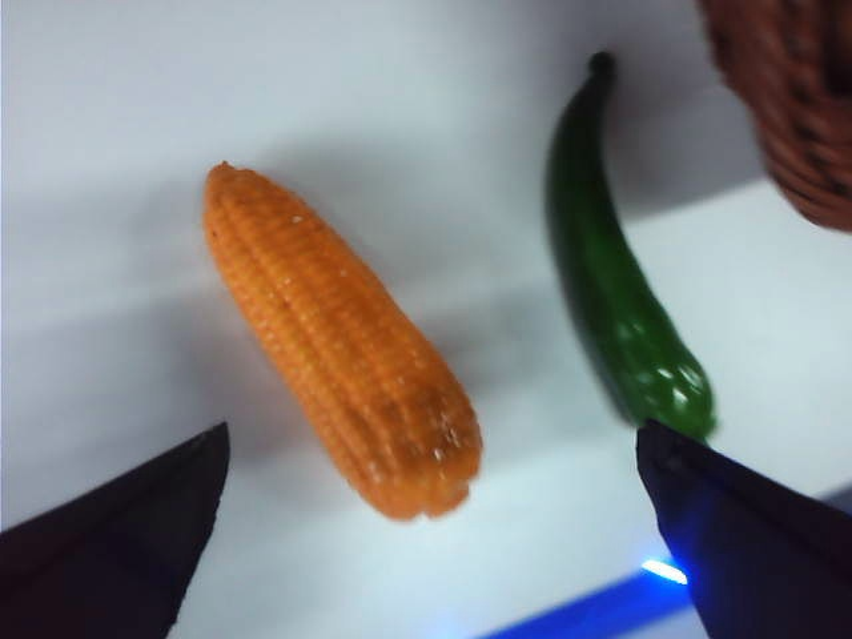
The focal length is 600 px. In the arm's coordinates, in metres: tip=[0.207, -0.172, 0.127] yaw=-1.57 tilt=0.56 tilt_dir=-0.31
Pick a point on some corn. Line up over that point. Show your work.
Corn: at (389, 412)
Going straight down, the gripper lands at: (407, 438)
Error right in the image ≈ -0.005 m
Error up in the image ≈ 0.008 m
Image right, in the arm's axes = (cos(yaw), sin(yaw)) = (cos(-1.57), sin(-1.57)) = (0.001, -1.000)
Image up, in the arm's axes = (-sin(yaw), cos(yaw)) = (1.000, 0.001)
Move = error right × image right + error up × image up = -0.005 × (0.001, -1.000) + 0.008 × (1.000, 0.001) = (0.008, 0.005) m
Goal = tip + move = (0.207, -0.172) + (0.008, 0.005) = (0.215, -0.167) m
Distance to move = √(0.008² + 0.005²) = 0.009 m
Lined up already (within 0.02 m)? 0.009 < 0.02, so yes
